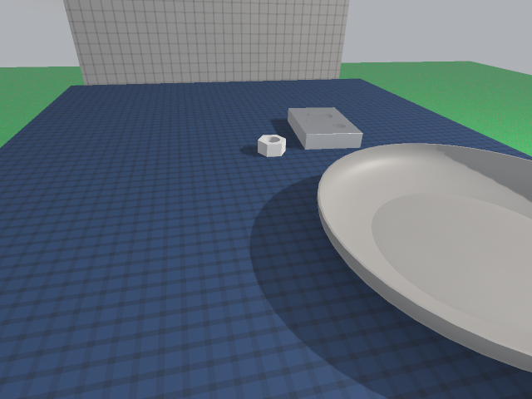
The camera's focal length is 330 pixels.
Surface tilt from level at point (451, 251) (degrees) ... 0 deg
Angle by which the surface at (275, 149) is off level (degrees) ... 90 deg
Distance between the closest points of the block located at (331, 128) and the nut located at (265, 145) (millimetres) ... 28 mm
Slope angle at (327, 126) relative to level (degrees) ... 0 deg
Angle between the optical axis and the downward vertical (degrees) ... 58 deg
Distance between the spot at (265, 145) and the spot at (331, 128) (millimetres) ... 103 mm
